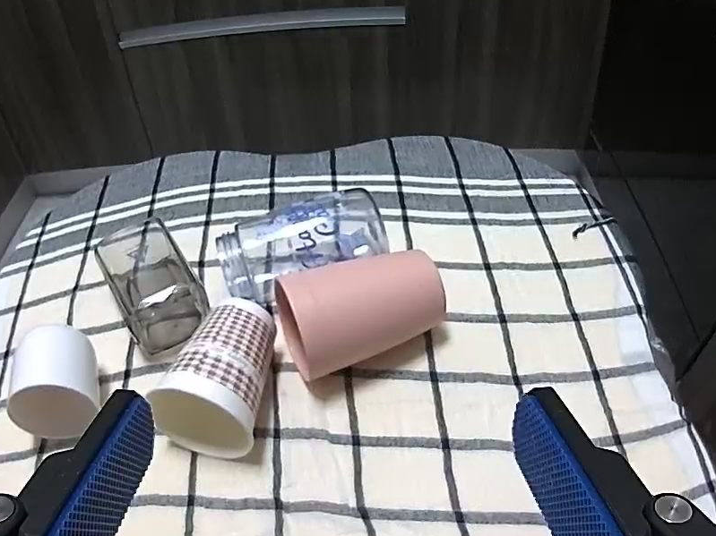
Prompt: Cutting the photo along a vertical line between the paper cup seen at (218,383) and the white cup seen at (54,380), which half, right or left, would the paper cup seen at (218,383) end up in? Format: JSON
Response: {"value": "right"}

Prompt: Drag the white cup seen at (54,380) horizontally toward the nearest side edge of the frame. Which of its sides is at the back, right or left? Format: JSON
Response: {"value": "right"}

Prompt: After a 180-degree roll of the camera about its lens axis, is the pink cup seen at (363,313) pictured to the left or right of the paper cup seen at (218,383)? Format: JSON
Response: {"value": "left"}

